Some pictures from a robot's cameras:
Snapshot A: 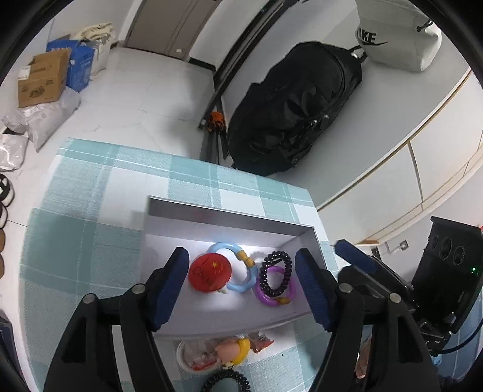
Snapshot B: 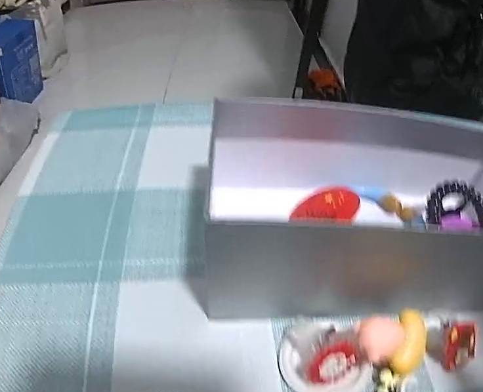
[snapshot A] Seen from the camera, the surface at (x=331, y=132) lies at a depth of 43.3 cm.
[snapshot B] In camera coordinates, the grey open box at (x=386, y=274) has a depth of 16.2 cm.
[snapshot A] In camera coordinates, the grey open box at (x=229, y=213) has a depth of 15.8 cm.
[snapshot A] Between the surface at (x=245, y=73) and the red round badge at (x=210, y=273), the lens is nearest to the red round badge at (x=210, y=273).
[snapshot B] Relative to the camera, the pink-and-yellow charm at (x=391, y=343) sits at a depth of 15.1 cm.
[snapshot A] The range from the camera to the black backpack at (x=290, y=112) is 37.5 cm.
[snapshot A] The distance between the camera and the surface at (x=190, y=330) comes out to 13.4 cm.
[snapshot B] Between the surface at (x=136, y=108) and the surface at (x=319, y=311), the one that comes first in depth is the surface at (x=319, y=311).
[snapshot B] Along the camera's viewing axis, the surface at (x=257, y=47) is 161.3 cm out.
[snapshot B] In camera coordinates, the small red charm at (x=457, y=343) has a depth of 15.5 cm.
